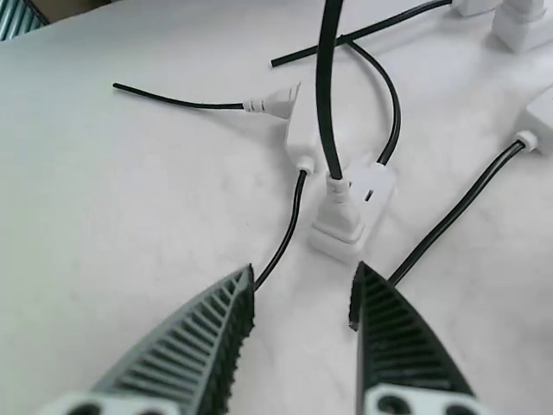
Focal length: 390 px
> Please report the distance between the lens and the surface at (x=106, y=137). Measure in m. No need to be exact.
Close to 0.30 metres.
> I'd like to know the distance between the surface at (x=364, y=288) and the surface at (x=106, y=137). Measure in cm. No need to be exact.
Roughly 25 centimetres in a straight line.
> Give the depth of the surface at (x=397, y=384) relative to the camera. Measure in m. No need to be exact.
About 0.08 metres.
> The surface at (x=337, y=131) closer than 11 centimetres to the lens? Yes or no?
no
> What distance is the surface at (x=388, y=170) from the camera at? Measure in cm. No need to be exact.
Maybe 22 centimetres.
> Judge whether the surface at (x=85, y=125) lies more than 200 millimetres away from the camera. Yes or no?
yes
